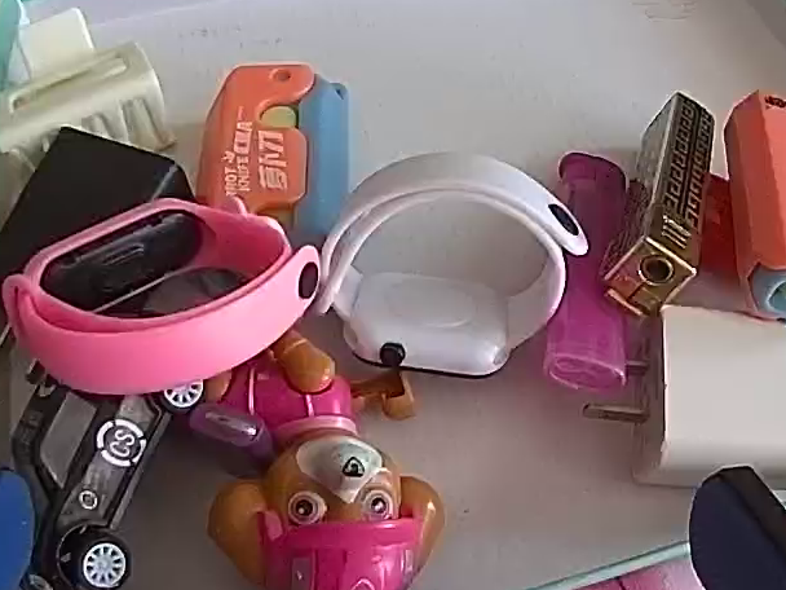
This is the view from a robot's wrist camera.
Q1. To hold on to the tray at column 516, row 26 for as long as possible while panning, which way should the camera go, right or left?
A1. right

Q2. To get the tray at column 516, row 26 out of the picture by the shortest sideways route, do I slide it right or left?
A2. right

